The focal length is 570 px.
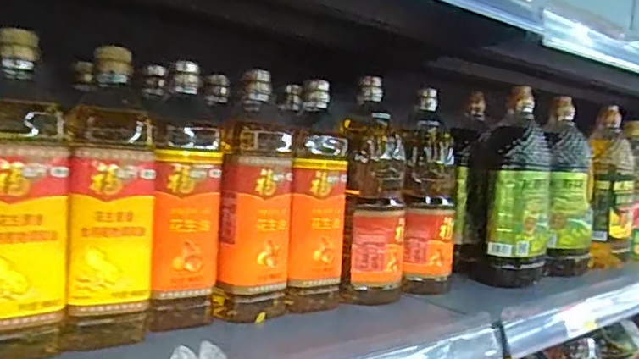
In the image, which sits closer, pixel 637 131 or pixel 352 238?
pixel 352 238

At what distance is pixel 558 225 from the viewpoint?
2.987ft

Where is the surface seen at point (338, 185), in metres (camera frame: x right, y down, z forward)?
(0.021, 0.006, 0.639)

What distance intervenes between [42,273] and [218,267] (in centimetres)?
17.6

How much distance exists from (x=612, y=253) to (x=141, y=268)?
85.1cm

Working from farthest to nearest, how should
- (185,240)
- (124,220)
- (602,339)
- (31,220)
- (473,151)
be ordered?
(602,339) > (473,151) > (185,240) > (124,220) > (31,220)

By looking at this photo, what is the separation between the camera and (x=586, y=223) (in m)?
0.925

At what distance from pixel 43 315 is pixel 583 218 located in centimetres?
79.9

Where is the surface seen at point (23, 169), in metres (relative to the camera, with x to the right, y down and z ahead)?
(-0.224, -0.007, 0.430)

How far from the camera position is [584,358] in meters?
1.002

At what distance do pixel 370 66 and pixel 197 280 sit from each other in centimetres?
45.4

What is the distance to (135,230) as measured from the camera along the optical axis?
0.491m

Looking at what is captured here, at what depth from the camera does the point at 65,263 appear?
0.466 m

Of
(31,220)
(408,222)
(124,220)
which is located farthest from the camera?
(408,222)

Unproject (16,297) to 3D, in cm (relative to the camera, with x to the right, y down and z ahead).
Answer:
(-22.9, 8.9, 43.0)

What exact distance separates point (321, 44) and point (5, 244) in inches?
22.56

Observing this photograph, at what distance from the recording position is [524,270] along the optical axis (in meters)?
0.840

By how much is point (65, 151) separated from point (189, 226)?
0.133 m

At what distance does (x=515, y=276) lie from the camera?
0.837 metres

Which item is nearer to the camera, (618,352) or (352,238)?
(352,238)

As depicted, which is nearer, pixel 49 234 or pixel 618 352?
pixel 49 234

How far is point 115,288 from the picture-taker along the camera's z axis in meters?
0.481

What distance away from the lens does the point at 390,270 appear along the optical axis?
2.240ft
